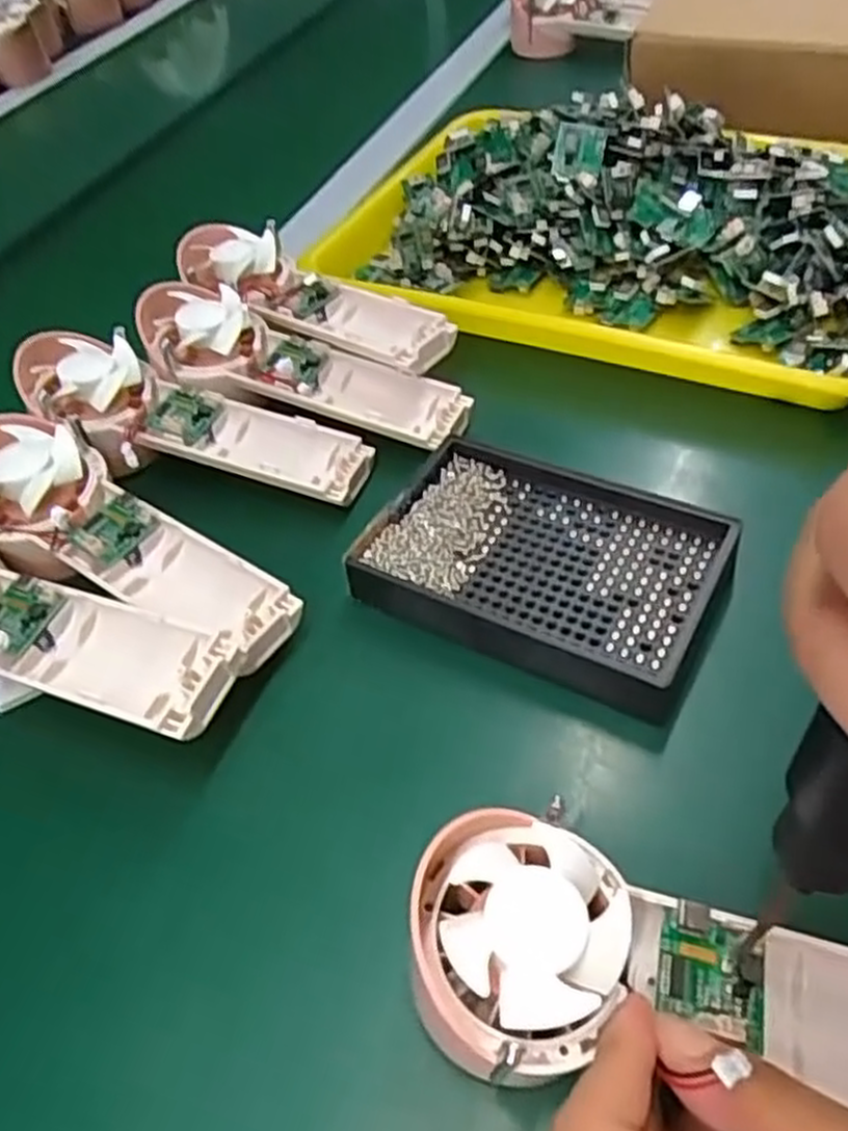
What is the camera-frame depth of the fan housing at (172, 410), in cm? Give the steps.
Edge pixels: (14, 353), (347, 507)
Actual size across the view ≈ 17.6 cm
Apparent size = √((347 - 14)² + (507 - 353)²) = 367 px
Focal length ≈ 830 px
Depth = focal length · actual size / apparent size = 830 · 17.6 / 367 = 39.8 cm
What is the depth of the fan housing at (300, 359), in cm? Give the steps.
Edge pixels: (135, 308), (462, 433)
Actual size across the view ≈ 17.7 cm
Apparent size = √((462 - 135)² + (433 - 308)²) = 350 px
Depth = focal length · actual size / apparent size = 830 · 17.7 / 350 = 42.0 cm
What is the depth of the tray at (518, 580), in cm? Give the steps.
Edge pixels: (378, 512), (705, 649)
Actual size across the view ≈ 14.7 cm
Apparent size = √((705 - 378)² + (649 - 512)²) = 355 px
Depth = focal length · actual size / apparent size = 830 · 14.7 / 355 = 34.4 cm
